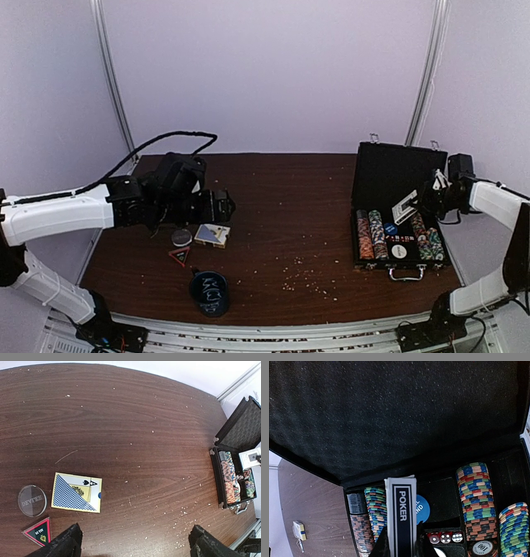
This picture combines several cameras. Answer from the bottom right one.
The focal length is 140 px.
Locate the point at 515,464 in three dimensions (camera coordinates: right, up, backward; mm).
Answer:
(141, -8, -131)

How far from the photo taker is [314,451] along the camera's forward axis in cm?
16.4

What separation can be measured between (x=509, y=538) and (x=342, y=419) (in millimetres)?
223

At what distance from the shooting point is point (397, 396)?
0.104 meters

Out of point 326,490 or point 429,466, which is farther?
point 326,490

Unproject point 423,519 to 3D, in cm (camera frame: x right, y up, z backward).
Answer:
(3.2, -8.8, -18.6)

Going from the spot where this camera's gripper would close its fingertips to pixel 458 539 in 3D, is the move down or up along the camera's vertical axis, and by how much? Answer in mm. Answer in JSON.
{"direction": "down", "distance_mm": 51}

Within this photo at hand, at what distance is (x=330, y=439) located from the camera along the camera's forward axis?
14.7 centimetres

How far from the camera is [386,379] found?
0.091 metres

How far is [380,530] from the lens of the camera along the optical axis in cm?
18.6

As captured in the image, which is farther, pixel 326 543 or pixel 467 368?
pixel 326 543

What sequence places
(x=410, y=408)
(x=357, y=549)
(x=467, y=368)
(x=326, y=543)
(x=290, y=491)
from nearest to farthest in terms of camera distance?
(x=467, y=368) < (x=410, y=408) < (x=357, y=549) < (x=326, y=543) < (x=290, y=491)

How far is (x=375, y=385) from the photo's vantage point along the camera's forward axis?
0.094 metres

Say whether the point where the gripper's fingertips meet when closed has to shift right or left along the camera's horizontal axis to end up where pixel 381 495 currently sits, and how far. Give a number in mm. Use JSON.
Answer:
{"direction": "left", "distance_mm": 31}

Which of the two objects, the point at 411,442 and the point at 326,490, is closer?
the point at 411,442

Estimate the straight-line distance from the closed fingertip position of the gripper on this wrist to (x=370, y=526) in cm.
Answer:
14.1

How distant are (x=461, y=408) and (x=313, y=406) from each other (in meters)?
0.137

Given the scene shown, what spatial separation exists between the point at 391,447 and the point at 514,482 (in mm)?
164

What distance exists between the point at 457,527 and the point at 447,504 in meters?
0.037

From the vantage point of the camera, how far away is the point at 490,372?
7.9 centimetres

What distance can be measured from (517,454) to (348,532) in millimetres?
349

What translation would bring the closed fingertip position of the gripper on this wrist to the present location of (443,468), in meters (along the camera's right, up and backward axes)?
(0.047, 0.043, -0.062)

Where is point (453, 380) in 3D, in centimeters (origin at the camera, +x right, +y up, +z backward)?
(4.0, 6.0, -9.0)

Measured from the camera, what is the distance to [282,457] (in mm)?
150

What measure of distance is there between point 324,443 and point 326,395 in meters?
0.073

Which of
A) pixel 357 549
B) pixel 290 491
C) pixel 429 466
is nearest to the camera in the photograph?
pixel 429 466

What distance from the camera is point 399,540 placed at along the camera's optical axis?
0.070 metres
